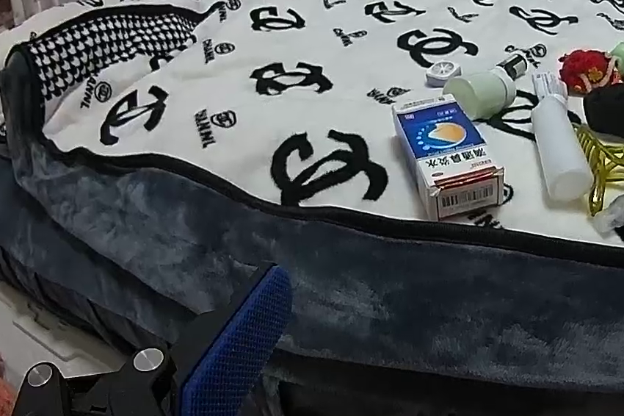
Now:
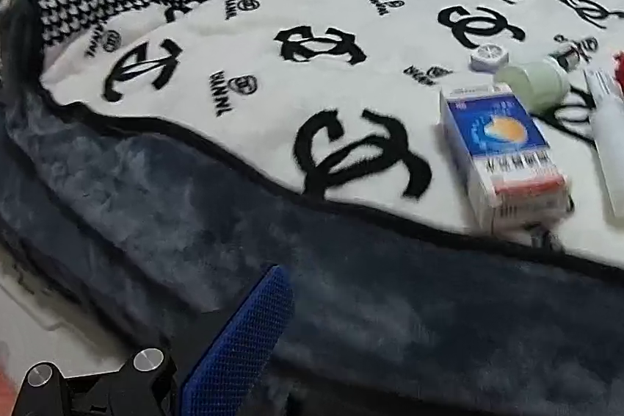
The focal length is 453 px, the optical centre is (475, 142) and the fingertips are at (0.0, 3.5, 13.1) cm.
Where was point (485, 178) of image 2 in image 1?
[427, 174]
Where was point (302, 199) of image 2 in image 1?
[278, 210]
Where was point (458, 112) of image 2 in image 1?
[406, 123]
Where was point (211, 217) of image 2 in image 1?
[203, 233]
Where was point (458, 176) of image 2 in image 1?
[410, 177]
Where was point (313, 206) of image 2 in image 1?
[288, 214]
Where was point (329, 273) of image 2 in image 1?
[304, 268]
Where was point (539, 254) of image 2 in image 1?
[481, 236]
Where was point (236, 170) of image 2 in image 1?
[221, 192]
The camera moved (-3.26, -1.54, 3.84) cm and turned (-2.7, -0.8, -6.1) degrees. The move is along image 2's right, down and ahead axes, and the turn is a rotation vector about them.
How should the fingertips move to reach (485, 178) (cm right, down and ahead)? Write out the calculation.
In image 1: (427, 174)
Lens distortion: small
Corrected for the turn = (427, 174) rotated by (2.7, 0.8, 6.1) degrees = (431, 148)
Disparity in x = 431 - 485 = -54 px
Pixels from centre = 431 - 475 = -44 px
Depth = (focal length * move right - pixels from centre * move ahead) / disparity = (453 * (-3.26) - (-44) * 3.84) / (-54) = (-1476.78 - (-168.96)) / (-54) = -1307.82 / (-54) = 24.2 cm
Right of the camera = (x - centre x) * depth / focal length = (485 - 475) * 24.2 / 453 = 0.5 cm
Down from the camera = (y - centre y) * depth / focal length = (178 - 142) * 24.2 / 453 = 1.9 cm
From the fingertips = (right, down, depth) - fingertips = (0.5, 1.9, 24.2) - (0.0, 3.5, 13.1) = (0.5, -1.6, 11.1) cm
Between the fingers? no
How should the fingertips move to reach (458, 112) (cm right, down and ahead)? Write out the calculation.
In image 1: (406, 123)
Lens distortion: small
Corrected for the turn = (406, 123) rotated by (2.7, 0.8, 6.1) degrees = (416, 95)
Disparity in x = 416 - 458 = -42 px
Pixels from centre = 416 - 475 = -59 px
Depth = (focal length * move right - pixels from centre * move ahead) / disparity = (453 * (-3.26) - (-59) * 3.84) / (-42) = (-1476.78 - (-226.56)) / (-42) = -1250.22 / (-42) = 29.8 cm
Right of the camera = (x - centre x) * depth / focal length = (458 - 475) * 29.8 / 453 = -1.1 cm
Down from the camera = (y - centre y) * depth / focal length = (112 - 142) * 29.8 / 453 = -2.0 cm
From the fingertips = (right, down, depth) - fingertips = (-1.1, -2.0, 29.8) - (0.0, 3.5, 13.1) = (-1.1, -5.5, 16.7) cm
Between the fingers? no
